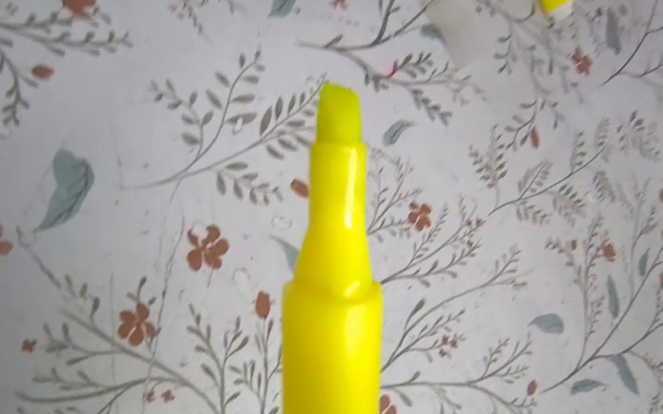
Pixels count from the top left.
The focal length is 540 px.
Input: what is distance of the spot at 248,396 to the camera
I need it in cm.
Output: 18.4 centimeters
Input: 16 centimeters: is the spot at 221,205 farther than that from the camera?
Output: yep
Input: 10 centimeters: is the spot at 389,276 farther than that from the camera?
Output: yep
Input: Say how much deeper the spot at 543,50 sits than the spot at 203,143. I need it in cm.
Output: 11.8 centimeters
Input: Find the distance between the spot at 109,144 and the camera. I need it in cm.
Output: 18.7 centimeters
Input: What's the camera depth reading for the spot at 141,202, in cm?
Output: 18.6 centimeters
